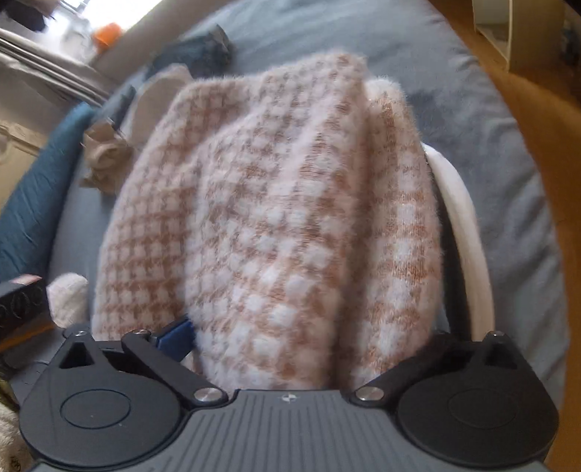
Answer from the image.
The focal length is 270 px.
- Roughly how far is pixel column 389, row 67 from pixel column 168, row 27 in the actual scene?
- 66.3 inches
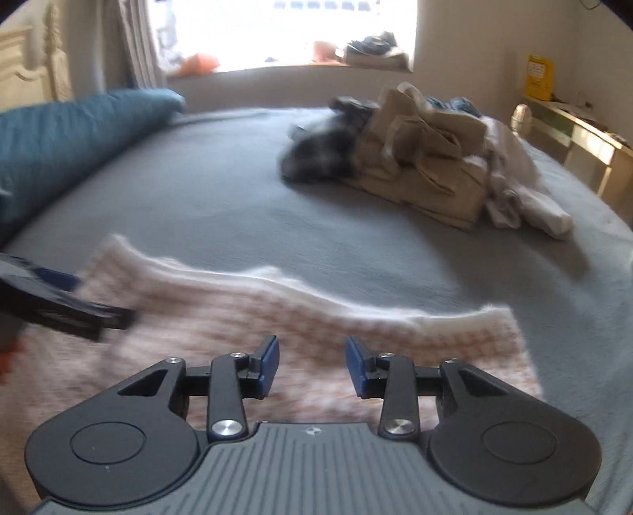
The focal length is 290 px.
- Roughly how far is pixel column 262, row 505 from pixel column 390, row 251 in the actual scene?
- 11.8 inches
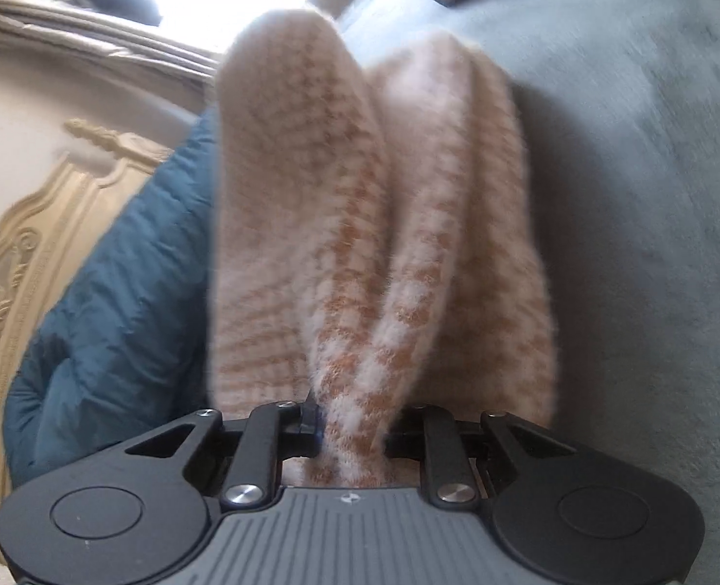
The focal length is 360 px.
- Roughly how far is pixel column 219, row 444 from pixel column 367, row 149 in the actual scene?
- 3.9 inches
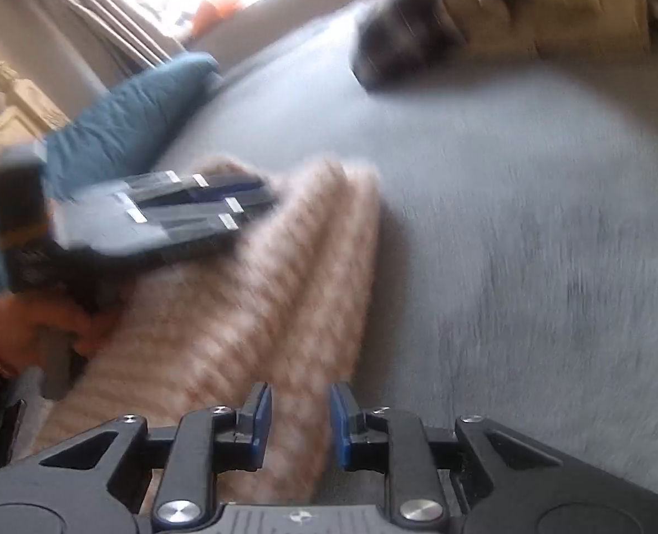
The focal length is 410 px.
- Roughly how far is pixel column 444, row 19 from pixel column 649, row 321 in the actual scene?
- 13.5 inches
